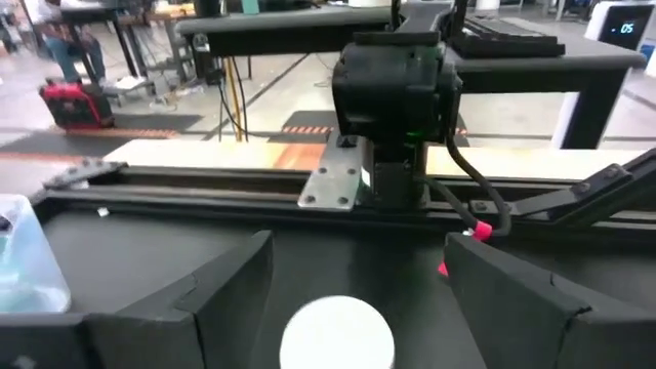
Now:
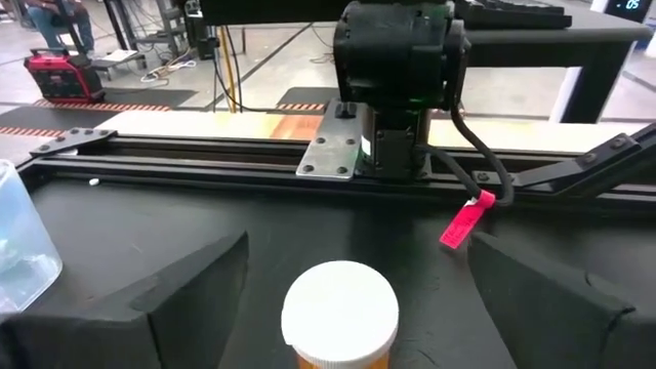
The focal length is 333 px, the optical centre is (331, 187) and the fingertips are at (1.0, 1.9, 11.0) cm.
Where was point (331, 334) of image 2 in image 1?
out of view
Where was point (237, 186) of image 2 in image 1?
[241, 216]
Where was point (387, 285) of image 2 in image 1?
[382, 320]
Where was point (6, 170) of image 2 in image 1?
[22, 207]
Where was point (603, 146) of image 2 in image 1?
[596, 175]
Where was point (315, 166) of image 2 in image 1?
[316, 197]
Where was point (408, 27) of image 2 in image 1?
[402, 68]
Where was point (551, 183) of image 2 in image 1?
[548, 213]
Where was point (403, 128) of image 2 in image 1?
[400, 161]
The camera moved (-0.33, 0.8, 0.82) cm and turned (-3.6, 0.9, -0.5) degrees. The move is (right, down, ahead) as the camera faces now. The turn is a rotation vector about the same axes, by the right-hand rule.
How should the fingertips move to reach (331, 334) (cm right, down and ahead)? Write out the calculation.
In image 1: out of view, so can't triangulate
Depth ≈ 11.9 cm
Right of the camera = (x - centre x) * depth / focal length = (331 - 331) * 11.9 / 333 = 0.0 cm
Down from the camera = (y - centre y) * depth / focal length = (334 - 187) * 11.9 / 333 = 5.3 cm
From the fingertips = (right, down, depth) - fingertips = (0.0, 5.3, 11.9) - (1.0, 1.9, 11.0) = (-1.0, 3.4, 0.9) cm
Between the fingers? no
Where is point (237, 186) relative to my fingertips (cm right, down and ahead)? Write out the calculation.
In image 1: (241, 216)
Lens distortion: small
With the camera's turn undone = (241, 216) rotated by (3.6, -0.9, 0.5) degrees = (236, 194)
Parallax in y = 194 - 186 = 8 px, too small to triangulate
Depth ≈ 30.7 cm
Right of the camera = (x - centre x) * depth / focal length = (237 - 331) * 30.7 / 333 = -8.7 cm
Down from the camera = (y - centre y) * depth / focal length = (186 - 187) * 30.7 / 333 = -0.1 cm
From the fingertips = (right, down, depth) - fingertips = (-8.7, -0.1, 30.7) - (1.0, 1.9, 11.0) = (-9.7, -2.0, 19.7) cm
Between the fingers? no
